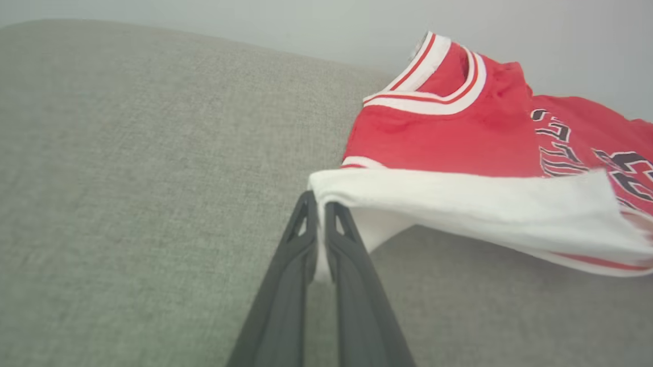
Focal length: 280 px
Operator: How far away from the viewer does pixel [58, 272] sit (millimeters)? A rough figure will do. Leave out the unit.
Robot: 116
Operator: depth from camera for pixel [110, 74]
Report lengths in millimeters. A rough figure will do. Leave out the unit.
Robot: 211
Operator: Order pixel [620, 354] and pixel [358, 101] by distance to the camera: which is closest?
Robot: pixel [620, 354]
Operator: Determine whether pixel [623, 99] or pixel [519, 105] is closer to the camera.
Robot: pixel [519, 105]
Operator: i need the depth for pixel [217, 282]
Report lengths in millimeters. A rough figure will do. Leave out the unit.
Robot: 125
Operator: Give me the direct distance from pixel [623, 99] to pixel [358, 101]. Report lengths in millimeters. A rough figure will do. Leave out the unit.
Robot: 601
